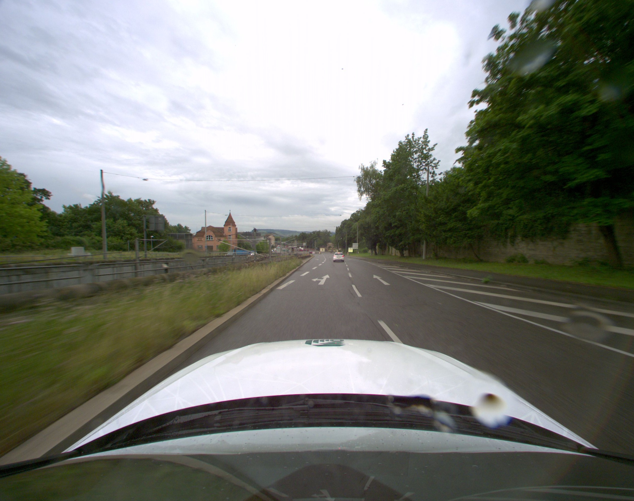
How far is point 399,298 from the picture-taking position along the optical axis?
7.85 metres

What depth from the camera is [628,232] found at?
11.7 meters

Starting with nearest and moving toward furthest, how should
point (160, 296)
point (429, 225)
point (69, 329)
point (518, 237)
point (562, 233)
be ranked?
1. point (69, 329)
2. point (160, 296)
3. point (562, 233)
4. point (518, 237)
5. point (429, 225)

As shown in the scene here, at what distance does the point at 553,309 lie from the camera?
20.0 feet

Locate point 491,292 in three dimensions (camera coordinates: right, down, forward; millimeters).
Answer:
(6335, 1579, 8818)

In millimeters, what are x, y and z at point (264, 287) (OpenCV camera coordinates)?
(-2291, 1528, 9515)

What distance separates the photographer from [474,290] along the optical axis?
9.27 metres

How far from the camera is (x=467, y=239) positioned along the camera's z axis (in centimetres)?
1963

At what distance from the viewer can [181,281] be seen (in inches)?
266

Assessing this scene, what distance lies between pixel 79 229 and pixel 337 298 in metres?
69.2

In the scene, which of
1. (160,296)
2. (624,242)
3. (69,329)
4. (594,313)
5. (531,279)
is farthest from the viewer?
(624,242)

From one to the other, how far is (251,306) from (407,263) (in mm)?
23314

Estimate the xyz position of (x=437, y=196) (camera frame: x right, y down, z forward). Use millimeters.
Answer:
(10673, -4765, 21729)

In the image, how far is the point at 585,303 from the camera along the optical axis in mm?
6690

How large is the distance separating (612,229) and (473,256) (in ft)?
40.9

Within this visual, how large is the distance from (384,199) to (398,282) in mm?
21390

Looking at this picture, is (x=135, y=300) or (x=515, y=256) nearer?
(x=135, y=300)

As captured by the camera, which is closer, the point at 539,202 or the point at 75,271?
the point at 75,271

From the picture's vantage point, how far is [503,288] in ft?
31.1

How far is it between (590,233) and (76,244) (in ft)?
209

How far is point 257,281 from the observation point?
9459mm

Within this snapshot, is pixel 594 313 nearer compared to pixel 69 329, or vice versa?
pixel 69 329

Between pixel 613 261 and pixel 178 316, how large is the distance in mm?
17807
